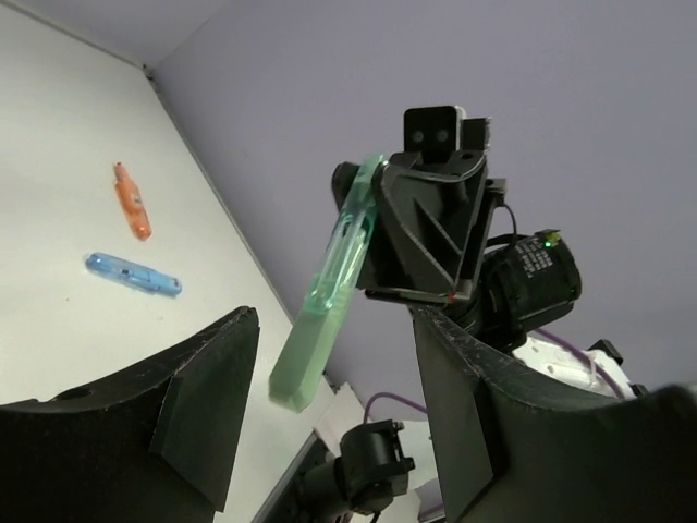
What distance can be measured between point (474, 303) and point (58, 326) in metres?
0.355

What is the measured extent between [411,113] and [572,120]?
19.61 inches

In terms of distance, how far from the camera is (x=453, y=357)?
0.095 metres

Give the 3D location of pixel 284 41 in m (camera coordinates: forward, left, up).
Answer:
(0.777, 0.123, 0.414)

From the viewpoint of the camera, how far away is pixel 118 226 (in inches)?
19.93

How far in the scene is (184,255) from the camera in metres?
0.592

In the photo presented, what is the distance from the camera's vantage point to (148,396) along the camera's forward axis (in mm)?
73

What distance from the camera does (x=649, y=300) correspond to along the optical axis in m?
0.683

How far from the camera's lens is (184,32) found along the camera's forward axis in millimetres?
795

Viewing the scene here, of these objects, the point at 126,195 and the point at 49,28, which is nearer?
the point at 126,195

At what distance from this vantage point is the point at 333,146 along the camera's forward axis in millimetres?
778

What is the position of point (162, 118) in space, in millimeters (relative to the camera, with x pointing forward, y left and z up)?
(752, 336, 265)

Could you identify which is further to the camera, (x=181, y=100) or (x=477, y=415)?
(x=181, y=100)

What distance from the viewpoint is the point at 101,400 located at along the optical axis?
6.8 cm

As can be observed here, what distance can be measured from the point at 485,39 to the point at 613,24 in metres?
0.189

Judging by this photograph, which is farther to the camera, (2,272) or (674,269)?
(674,269)

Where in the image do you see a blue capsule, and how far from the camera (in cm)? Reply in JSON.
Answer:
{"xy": [134, 274], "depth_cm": 47.3}

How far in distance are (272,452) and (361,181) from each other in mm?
455
